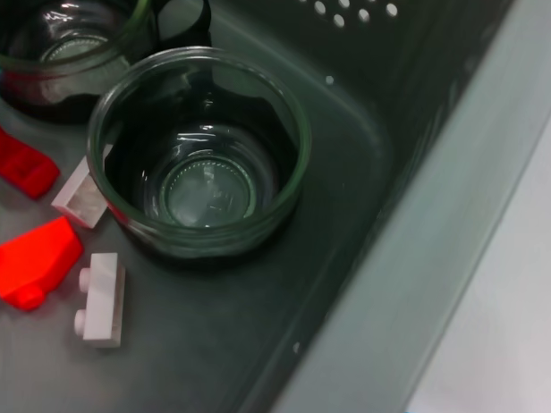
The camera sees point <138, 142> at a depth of 20.9cm.
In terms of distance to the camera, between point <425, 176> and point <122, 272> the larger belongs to point <122, 272>.
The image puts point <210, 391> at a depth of 19.7cm.
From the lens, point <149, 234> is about 17.3cm away.
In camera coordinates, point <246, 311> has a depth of 20.9cm.
